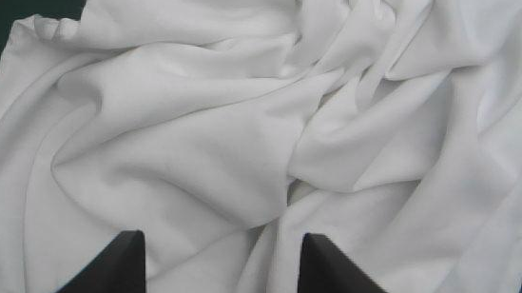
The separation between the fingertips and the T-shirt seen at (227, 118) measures 5 inches.
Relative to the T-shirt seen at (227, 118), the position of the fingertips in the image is lower.
